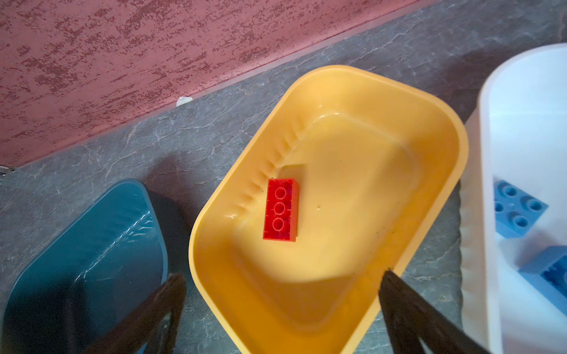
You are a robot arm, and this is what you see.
Would moving the blue lego at (511, 211) left or right bring it to the horizontal centre of the image?

left

Toward the blue lego at (511, 211), does the yellow container at (369, 140) need to move up or down in the image?

down

Is the red lego at (280, 221) within 9.7 in of the gripper's fingertips, taking the shortest straight path? Return a boolean.

true

Judging by depth from the camera, is the blue lego at (511, 211) farther or closer than the yellow container at (369, 140)?

closer

Quick one: in the image, is the yellow container at (369, 140) right of the blue lego at (511, 211) or left of it?

left

